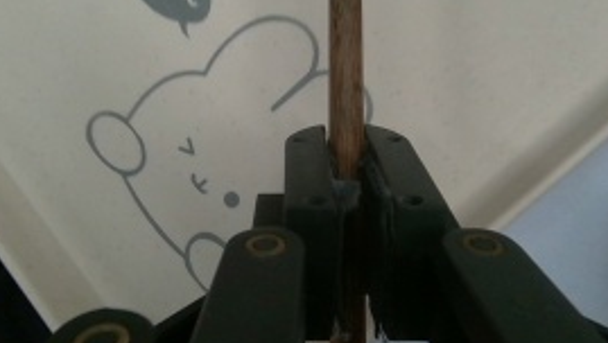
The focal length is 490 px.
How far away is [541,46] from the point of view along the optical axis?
13.3 centimetres

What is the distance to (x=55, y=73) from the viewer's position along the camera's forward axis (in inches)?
5.88

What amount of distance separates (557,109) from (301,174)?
0.276ft

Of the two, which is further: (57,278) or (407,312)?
(57,278)

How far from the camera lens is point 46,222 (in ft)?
0.49

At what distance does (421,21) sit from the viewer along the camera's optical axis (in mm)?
137

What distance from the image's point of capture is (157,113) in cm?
14.5

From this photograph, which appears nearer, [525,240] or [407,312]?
[407,312]

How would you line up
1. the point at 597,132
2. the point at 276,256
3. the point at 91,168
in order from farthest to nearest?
the point at 91,168
the point at 597,132
the point at 276,256

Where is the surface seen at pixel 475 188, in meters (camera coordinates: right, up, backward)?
(0.047, -0.004, -0.135)

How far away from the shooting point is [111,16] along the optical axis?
0.484ft

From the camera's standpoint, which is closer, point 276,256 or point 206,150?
point 276,256

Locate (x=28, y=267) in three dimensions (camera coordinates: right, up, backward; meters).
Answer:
(-0.078, -0.027, -0.141)

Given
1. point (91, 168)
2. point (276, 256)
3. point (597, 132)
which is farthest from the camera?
point (91, 168)

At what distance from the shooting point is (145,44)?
0.15 m

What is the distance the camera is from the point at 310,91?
0.14 meters

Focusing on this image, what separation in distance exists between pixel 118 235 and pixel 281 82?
66mm

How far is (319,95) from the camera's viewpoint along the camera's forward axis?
140 millimetres

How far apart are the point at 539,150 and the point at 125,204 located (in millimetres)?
118

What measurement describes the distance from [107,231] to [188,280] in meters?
0.03

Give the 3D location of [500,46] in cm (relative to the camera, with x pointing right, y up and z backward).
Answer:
(5.5, 3.5, -13.4)

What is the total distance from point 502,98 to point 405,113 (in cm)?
2.7
